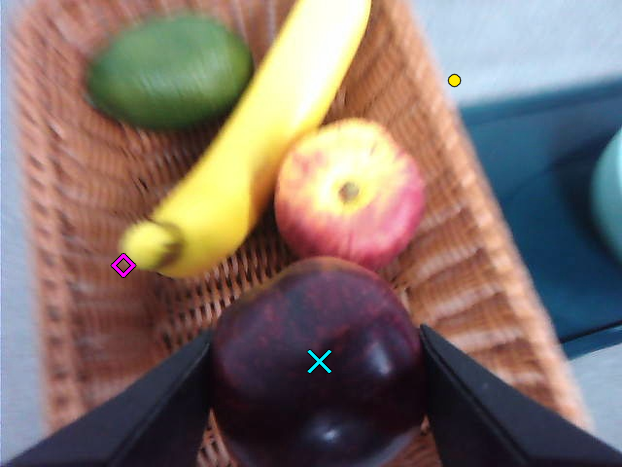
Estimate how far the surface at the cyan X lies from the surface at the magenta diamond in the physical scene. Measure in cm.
about 15.4 centimetres
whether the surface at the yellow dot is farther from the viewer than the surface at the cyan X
yes
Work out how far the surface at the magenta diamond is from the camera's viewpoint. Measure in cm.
about 21.4 centimetres
